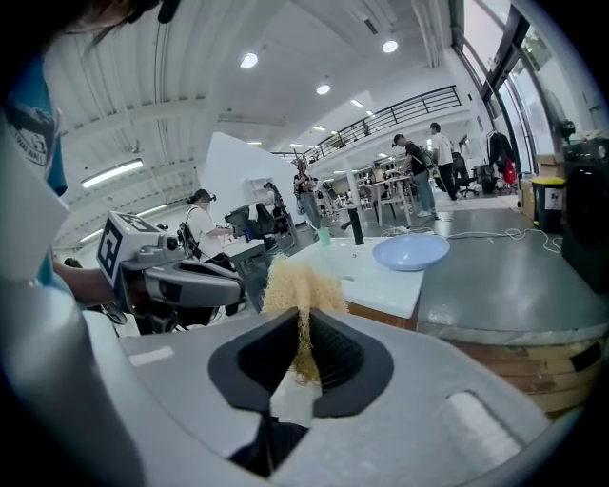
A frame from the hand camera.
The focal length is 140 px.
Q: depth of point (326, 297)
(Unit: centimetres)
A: 11.6 centimetres.
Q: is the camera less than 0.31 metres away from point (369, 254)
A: No.
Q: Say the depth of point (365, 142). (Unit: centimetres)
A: 438.4 centimetres.
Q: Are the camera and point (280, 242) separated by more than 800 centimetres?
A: No.
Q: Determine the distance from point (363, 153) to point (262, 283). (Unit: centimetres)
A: 551.6 centimetres.
